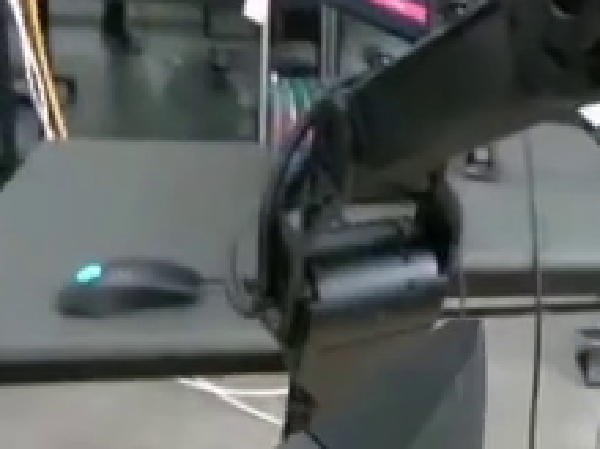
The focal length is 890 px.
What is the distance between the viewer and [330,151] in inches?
14.84

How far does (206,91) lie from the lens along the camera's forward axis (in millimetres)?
3507

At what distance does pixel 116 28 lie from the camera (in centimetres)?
359.6

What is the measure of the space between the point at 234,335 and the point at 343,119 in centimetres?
54.0

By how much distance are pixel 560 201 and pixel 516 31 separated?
0.809 metres

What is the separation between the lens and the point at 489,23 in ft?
0.866

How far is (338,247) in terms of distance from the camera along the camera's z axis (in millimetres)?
400

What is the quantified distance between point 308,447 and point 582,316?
9.474ft

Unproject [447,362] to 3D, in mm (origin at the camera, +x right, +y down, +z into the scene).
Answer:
(15, 14, 89)

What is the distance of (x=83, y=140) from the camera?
55.94 inches

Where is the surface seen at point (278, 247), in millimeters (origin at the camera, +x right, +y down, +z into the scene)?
(-7, 10, 402)

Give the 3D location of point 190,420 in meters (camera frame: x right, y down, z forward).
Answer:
(-0.251, 0.485, 2.360)

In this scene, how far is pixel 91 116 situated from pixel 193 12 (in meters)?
0.544

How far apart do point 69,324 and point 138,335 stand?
71 millimetres

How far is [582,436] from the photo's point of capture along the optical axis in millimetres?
2234

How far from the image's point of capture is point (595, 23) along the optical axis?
0.191m

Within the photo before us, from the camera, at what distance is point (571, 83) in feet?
0.687
